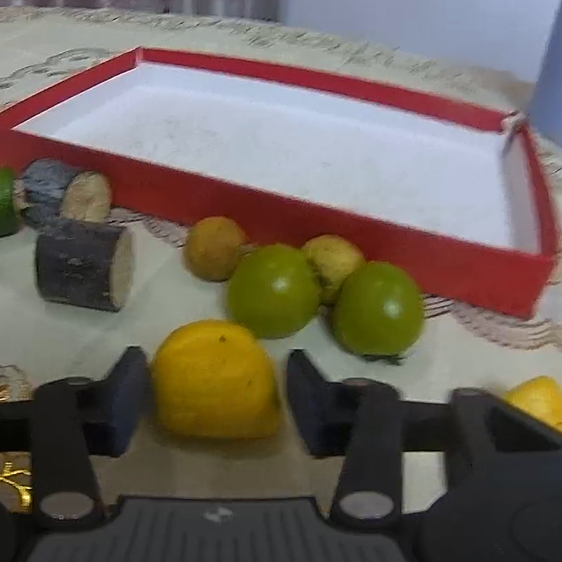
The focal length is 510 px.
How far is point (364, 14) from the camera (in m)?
1.204
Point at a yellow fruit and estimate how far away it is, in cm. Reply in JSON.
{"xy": [215, 383], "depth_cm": 12.8}
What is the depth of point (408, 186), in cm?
29.8
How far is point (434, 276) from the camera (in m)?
0.209
